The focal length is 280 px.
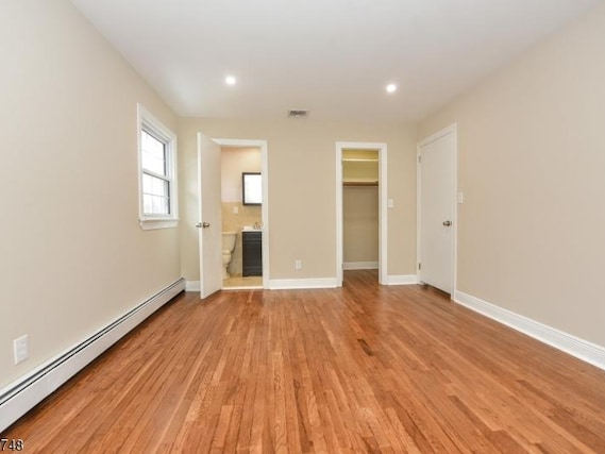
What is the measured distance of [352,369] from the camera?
1758 millimetres

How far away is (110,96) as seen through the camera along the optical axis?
2.23m

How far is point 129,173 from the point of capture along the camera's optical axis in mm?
2486

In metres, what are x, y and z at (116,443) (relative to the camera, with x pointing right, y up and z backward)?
(-0.78, -0.91, -1.20)

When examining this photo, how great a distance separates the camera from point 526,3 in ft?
5.85

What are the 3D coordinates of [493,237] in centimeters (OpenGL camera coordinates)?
(183, -10, -266)

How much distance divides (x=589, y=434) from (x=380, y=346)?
3.63ft

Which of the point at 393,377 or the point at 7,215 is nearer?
the point at 7,215

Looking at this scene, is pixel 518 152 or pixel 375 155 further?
pixel 375 155

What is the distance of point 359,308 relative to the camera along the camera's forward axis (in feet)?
9.80

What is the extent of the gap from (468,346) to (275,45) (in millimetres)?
2725

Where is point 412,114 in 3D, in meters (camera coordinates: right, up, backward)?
(1.44, 1.48, -3.68)

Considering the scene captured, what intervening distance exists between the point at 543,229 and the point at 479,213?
700 mm

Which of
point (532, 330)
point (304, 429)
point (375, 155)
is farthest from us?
point (375, 155)

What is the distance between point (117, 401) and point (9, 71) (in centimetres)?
171

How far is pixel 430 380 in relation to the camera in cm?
164

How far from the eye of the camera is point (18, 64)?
4.61 ft

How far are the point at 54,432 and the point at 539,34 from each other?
150 inches

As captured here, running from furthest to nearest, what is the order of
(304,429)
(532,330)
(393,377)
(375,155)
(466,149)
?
(375,155) → (466,149) → (532,330) → (393,377) → (304,429)

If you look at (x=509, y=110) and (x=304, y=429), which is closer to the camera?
(x=304, y=429)

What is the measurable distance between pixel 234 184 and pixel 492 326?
418cm

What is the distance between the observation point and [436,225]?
11.9ft

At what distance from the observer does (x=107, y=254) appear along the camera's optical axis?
2153 millimetres
